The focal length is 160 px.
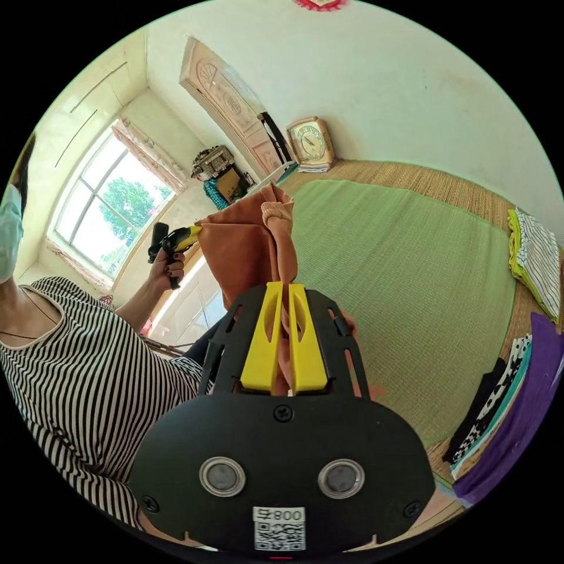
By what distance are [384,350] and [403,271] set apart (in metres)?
0.241

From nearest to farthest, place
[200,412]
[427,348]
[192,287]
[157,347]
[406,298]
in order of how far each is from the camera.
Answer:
[200,412], [427,348], [406,298], [157,347], [192,287]

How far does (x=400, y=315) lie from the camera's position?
14.50 inches

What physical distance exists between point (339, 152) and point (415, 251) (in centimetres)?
94.0

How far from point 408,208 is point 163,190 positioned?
138.71 inches

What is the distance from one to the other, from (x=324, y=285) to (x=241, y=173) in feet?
8.719

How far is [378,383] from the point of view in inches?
12.37

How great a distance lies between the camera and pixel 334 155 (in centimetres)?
89.9

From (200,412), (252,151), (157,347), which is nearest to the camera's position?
(200,412)

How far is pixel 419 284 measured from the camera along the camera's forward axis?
1.229ft

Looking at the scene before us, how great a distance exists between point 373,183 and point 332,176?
31.2cm

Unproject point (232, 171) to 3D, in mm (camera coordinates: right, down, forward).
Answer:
(-818, -1812, 2147)

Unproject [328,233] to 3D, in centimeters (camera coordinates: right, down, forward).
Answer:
(18.3, -22.4, 65.6)

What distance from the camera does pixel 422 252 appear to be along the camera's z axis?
40.3 cm

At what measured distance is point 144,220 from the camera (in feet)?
7.569

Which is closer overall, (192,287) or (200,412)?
(200,412)

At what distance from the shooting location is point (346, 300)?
1.523 feet

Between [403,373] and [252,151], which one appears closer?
[403,373]

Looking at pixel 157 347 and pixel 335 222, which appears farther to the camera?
pixel 157 347

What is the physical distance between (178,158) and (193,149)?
1.022ft

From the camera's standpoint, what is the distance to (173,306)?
2584mm

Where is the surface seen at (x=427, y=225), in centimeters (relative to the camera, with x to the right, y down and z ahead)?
(50.3, -21.6, 42.3)

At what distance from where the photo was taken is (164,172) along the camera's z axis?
6.563 feet
